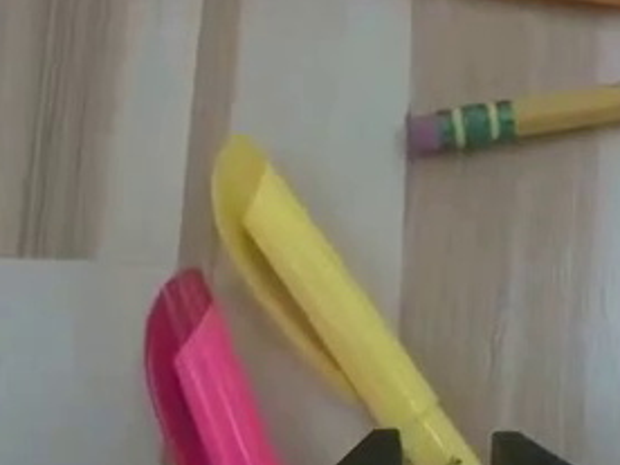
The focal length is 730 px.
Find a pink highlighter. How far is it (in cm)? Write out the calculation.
Location: (203, 398)
Endpoints: (164, 430), (252, 396)
Size in the image = sqrt((252 - 164)^2 + (430 - 396)^2) = 94 px
Real size: about 1.7 cm
Depth = focal length * real size / size in the image = 730 * 1.7 / 94 = 13.2 cm
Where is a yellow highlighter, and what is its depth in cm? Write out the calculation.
Location: (293, 270)
Endpoints: (331, 383), (393, 338)
Size in the image = sqrt((393 - 331)^2 + (383 - 338)^2) = 77 px
Real size: about 1.4 cm
Depth = focal length * real size / size in the image = 730 * 1.4 / 77 = 13.3 cm
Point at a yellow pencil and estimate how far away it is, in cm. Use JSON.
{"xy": [497, 122], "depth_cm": 14.1}
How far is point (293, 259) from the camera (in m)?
0.135
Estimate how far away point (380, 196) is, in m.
0.144
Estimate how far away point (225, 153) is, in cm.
14.4
